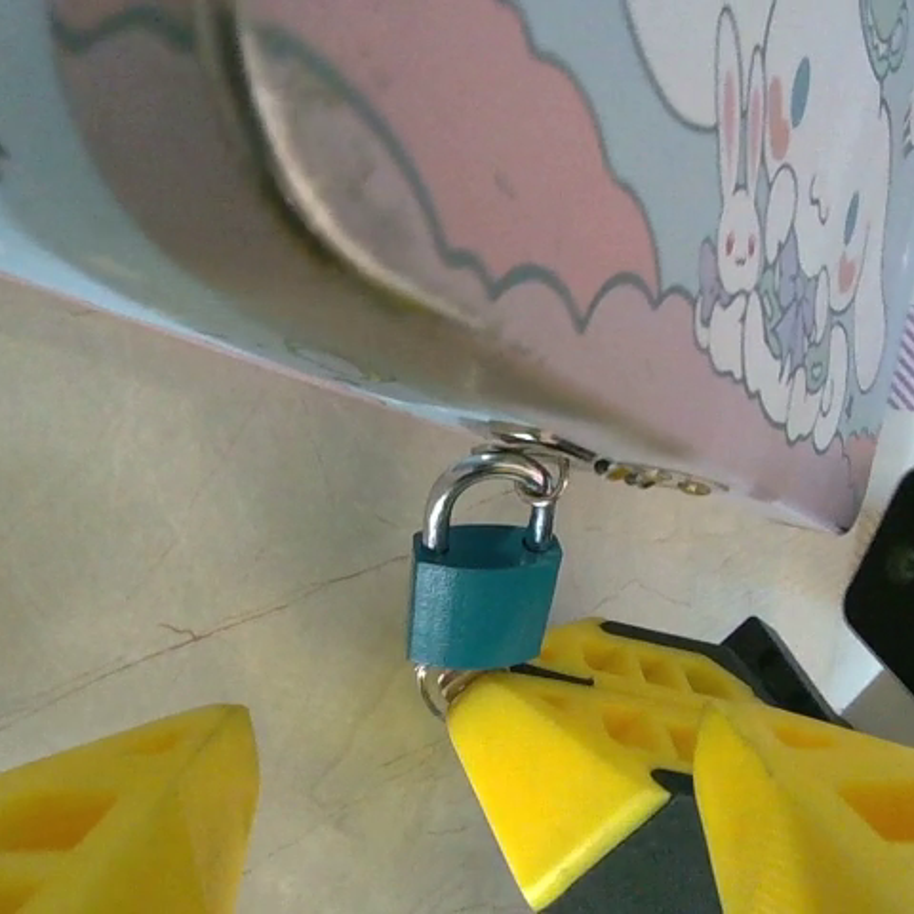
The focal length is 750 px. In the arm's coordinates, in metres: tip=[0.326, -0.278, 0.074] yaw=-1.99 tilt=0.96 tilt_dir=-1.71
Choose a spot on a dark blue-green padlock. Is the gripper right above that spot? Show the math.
Dark blue-green padlock: at (482, 576)
Where the gripper would land: (209, 629)
Error right in the image ≈ 0.025 m
Error up in the image ≈ 0.009 m
Image right, in the arm's axes = (cos(yaw), sin(yaw)) = (cos(-1.99), sin(-1.99)) = (-0.407, -0.913)
Image up, in the arm's axes = (-sin(yaw), cos(yaw)) = (0.913, -0.407)
Move = error right · image right + error up · image up = 0.025 · (-0.407, -0.913) + 0.009 · (0.913, -0.407) = (-0.002, -0.026) m
Target = tip + move = (0.326, -0.278) + (-0.002, -0.026) = (0.324, -0.304) m
Length of the move = √((-0.002)² + (-0.026)²) = 0.026 m
Lined up (within 0.02 m)? 0.026 ≥ 0.02, so no
